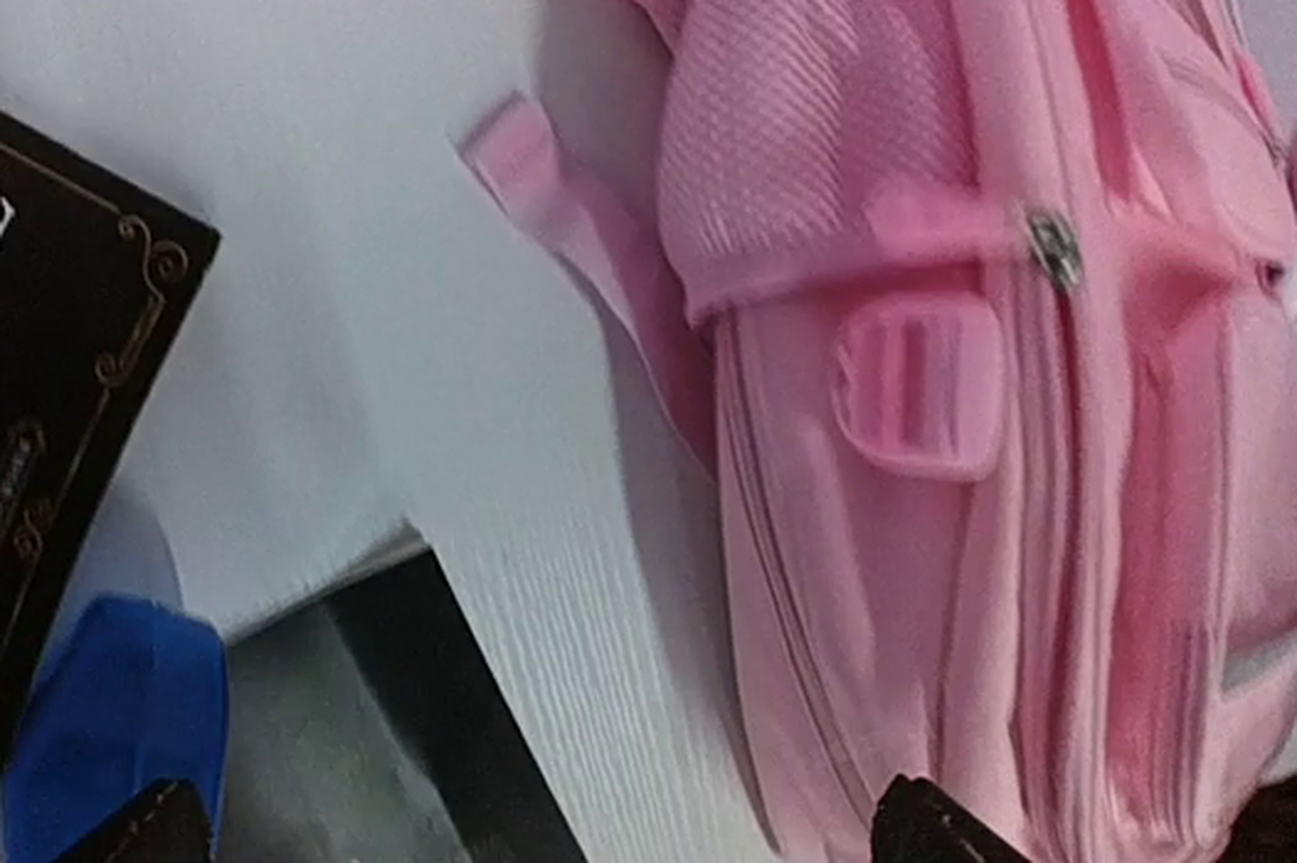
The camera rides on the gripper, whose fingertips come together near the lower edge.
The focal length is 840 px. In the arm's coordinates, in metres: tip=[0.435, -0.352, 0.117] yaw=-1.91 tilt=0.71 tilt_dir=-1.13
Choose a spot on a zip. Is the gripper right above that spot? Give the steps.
Zip: pixel (738, 425)
Where the gripper would land: (317, 643)
Gap right in the picture ~ 0.087 m
Gap up in the picture ~ 0.051 m
Picture right, in the arm's axes = (cos(yaw), sin(yaw)) = (cos(-1.91), sin(-1.91)) = (-0.333, -0.943)
Picture up, in the arm's axes = (-sin(yaw), cos(yaw)) = (0.943, -0.333)
Move = gap right * picture right + gap up * picture up = 0.087 * (-0.333, -0.943) + 0.051 * (0.943, -0.333) = (0.019, -0.099) m
Goal = tip + move = (0.435, -0.352) + (0.019, -0.099) = (0.454, -0.451) m
Distance to move = sqrt(0.019**2 + (-0.099)**2) = 0.101 m
Lined up (within 0.02 m)? 0.101 >= 0.02, so no
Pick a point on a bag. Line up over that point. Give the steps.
Bag: pixel (970, 277)
Where the gripper would land: (317, 643)
Gap right in the picture ~ 0.098 m
Gap up in the picture ~ 0.079 m
Picture right, in the arm's axes = (cos(yaw), sin(yaw)) = (cos(-1.91), sin(-1.91)) = (-0.333, -0.943)
Picture up, in the arm's axes = (-sin(yaw), cos(yaw)) = (0.943, -0.333)
Move = gap right * picture right + gap up * picture up = 0.098 * (-0.333, -0.943) + 0.079 * (0.943, -0.333) = (0.042, -0.119) m
Goal = tip + move = (0.435, -0.352) + (0.042, -0.119) = (0.477, -0.471) m
Distance to move = sqrt(0.042**2 + (-0.119)**2) = 0.126 m
Lined up already (within 0.02 m)? 0.126 >= 0.02, so no
